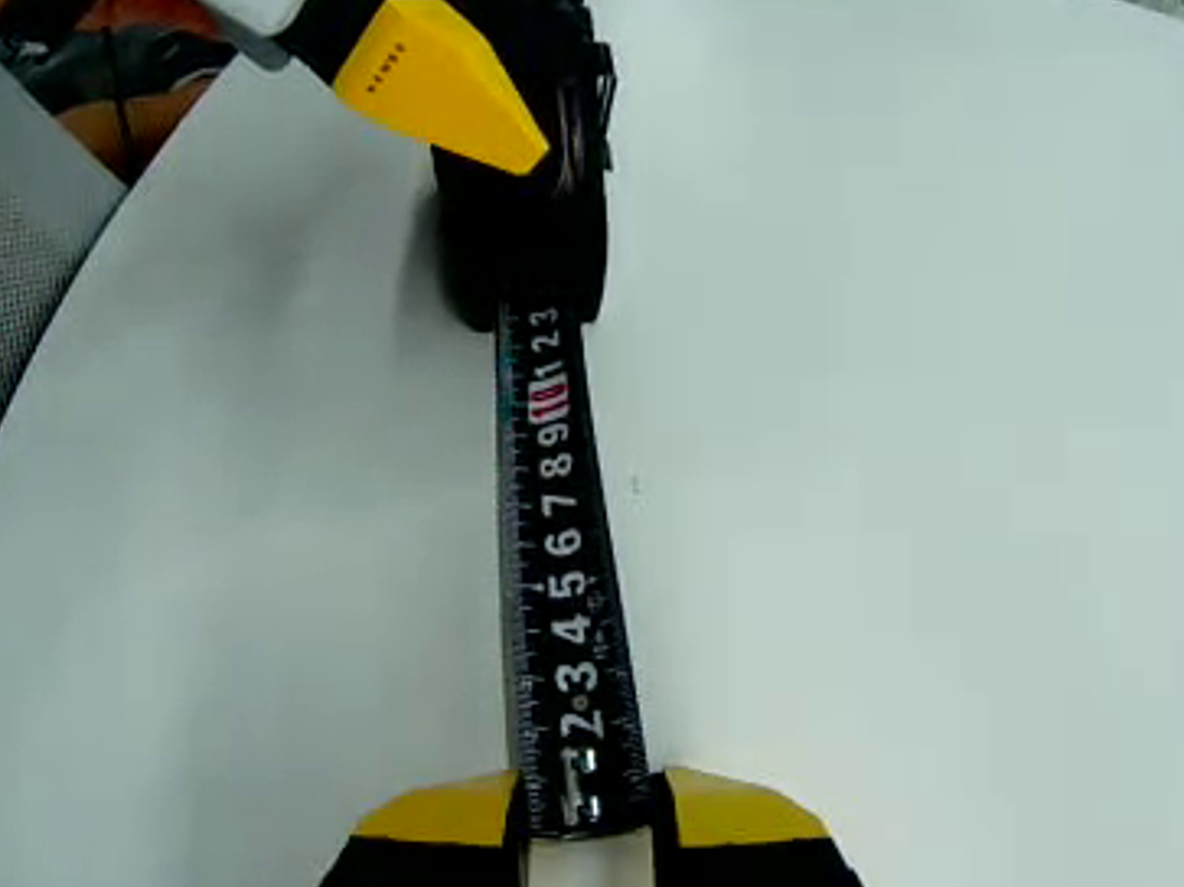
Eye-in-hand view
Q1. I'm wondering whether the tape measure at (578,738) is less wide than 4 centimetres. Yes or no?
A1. yes

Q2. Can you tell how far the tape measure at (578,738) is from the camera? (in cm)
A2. 11.7

